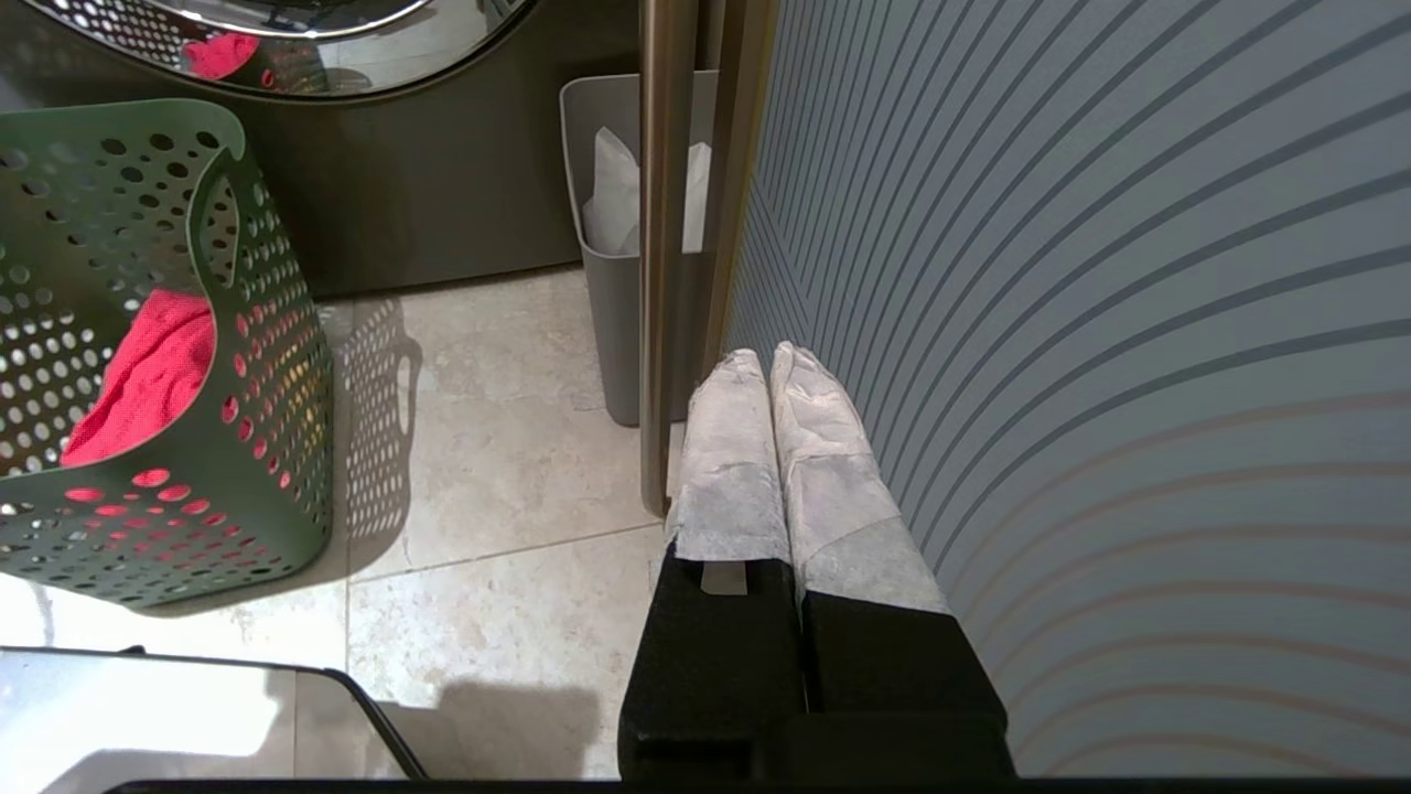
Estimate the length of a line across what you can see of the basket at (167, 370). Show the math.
True size ≈ 47.3 cm
Edges: (167, 99), (167, 605)
Size in the image = 605 - 99 = 506 px
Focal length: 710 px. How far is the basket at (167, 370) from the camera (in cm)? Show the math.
Distance from the camera = focal length * true size / size in the image = 710 * 47.3 / 506 = 66.4 cm
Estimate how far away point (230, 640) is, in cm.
68.5
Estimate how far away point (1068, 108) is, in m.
0.188
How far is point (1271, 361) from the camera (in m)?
0.149
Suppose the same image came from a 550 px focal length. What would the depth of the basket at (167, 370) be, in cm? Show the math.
Distance from the camera = focal length * true size / size in the image = 550 * 47.3 / 506 = 51.4 cm
